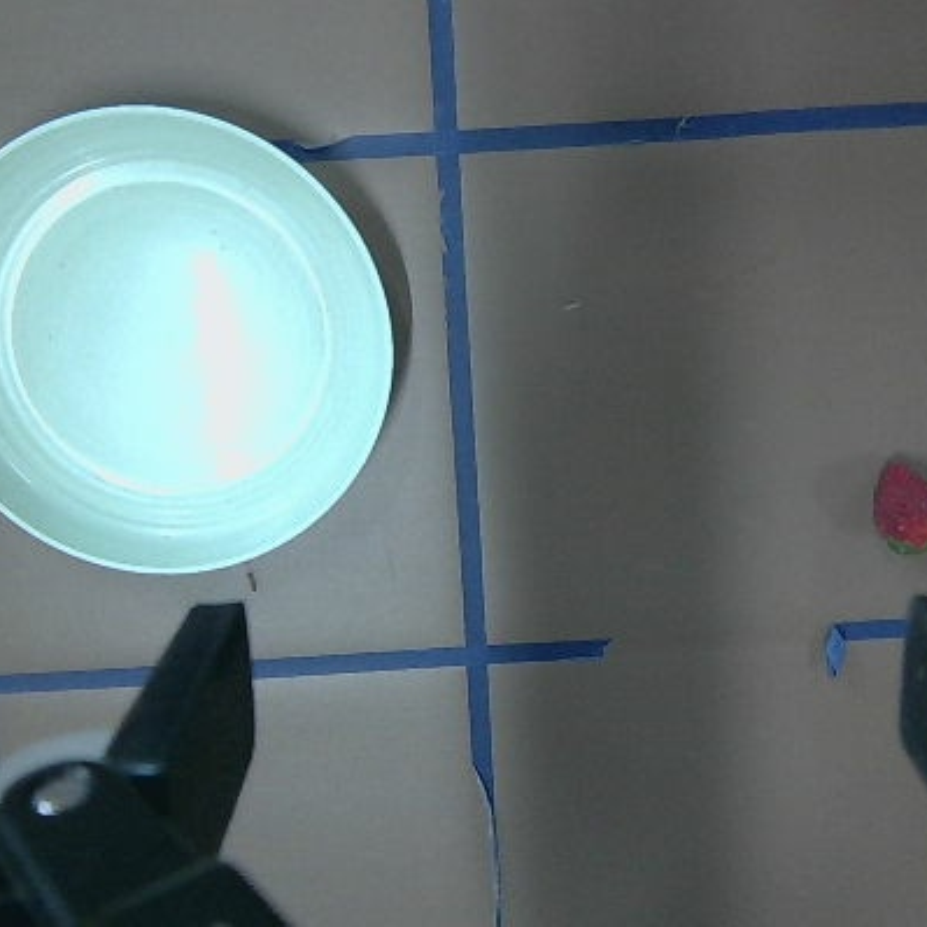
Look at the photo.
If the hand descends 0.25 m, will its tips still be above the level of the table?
yes

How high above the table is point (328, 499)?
0.016 m

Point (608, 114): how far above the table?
0.000 m

